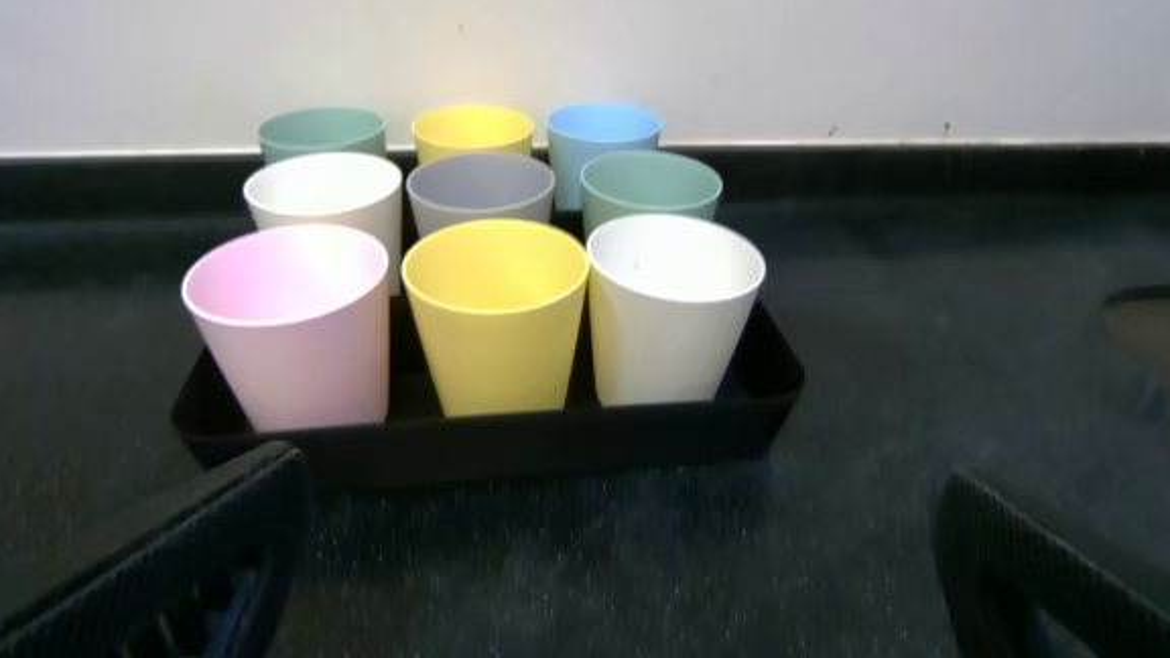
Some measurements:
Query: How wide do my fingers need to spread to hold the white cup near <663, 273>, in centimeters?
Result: Best guess: 6.5 centimeters.
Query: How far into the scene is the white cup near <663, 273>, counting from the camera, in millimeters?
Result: Roughly 304 millimeters from the viewpoint.
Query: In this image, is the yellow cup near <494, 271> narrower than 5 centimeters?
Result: No
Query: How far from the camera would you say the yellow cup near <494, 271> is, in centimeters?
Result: Its depth is about 30.2 centimeters.
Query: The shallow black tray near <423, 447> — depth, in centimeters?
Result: 26.4 centimeters.
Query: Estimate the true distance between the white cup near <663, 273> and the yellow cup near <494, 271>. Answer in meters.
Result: About 0.077 meters, straight-line.
